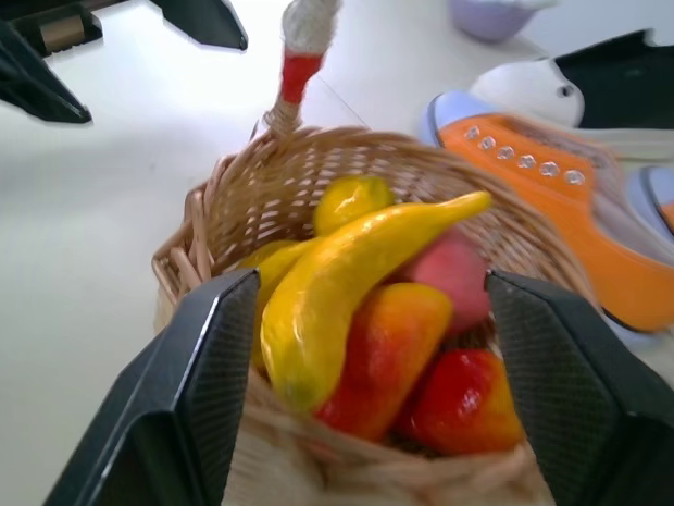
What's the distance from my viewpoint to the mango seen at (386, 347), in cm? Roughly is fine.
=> Maybe 19 centimetres.
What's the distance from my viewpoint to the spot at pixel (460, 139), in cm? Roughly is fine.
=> Maybe 34 centimetres.
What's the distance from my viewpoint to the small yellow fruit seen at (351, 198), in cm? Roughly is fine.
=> Maybe 24 centimetres.
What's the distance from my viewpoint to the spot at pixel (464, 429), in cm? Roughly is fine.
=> Maybe 19 centimetres.
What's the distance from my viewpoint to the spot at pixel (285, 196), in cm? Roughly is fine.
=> Maybe 25 centimetres.
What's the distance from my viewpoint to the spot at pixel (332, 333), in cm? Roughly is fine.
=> Maybe 16 centimetres.
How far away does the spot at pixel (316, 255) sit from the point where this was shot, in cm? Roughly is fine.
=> Roughly 18 centimetres.
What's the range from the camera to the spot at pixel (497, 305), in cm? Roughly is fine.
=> It's 10 centimetres away.
